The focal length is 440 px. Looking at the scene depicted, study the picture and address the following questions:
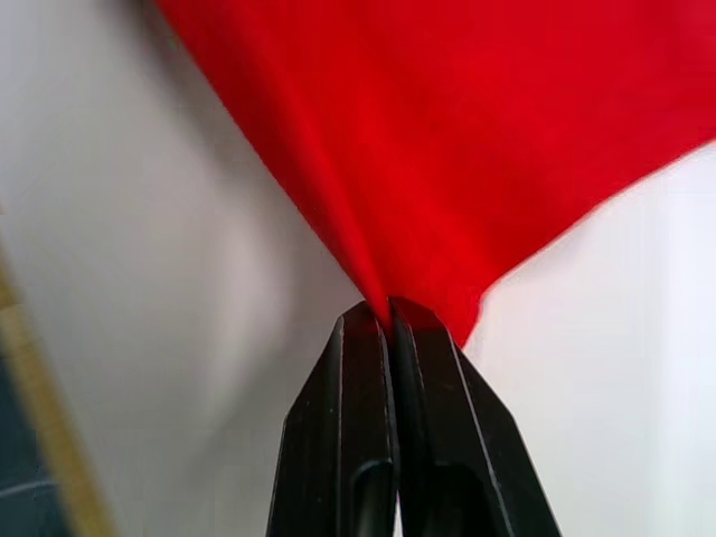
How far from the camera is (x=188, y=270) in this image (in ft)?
0.335

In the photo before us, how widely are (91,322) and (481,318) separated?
3.72 inches

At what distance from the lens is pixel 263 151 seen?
102mm

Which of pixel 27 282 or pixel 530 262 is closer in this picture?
pixel 27 282

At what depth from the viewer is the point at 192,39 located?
9.8 cm

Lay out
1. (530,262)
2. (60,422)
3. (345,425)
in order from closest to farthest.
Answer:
(345,425), (60,422), (530,262)

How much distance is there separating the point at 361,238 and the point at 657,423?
0.388 ft

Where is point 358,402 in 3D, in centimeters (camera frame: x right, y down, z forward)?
(0.0, 2.0, 6.4)

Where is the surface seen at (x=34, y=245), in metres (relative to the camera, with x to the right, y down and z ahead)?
(-0.073, -0.004, 0.097)

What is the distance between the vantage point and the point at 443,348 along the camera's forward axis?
0.072 m

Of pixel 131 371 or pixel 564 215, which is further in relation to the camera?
pixel 564 215

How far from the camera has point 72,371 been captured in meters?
0.095

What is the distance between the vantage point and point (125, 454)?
3.62 inches

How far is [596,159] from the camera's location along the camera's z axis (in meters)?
0.140

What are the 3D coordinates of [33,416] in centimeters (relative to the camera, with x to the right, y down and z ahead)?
(-6.7, 3.2, 8.9)

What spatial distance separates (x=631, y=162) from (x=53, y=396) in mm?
176

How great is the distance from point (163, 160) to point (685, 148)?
17.2cm

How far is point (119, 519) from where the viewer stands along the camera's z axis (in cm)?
9.0

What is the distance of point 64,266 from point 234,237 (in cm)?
3.8

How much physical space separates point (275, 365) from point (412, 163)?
6.1 centimetres

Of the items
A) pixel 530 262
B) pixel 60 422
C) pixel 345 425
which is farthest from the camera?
pixel 530 262

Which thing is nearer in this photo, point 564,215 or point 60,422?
point 60,422

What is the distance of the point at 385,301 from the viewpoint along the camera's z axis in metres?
0.087
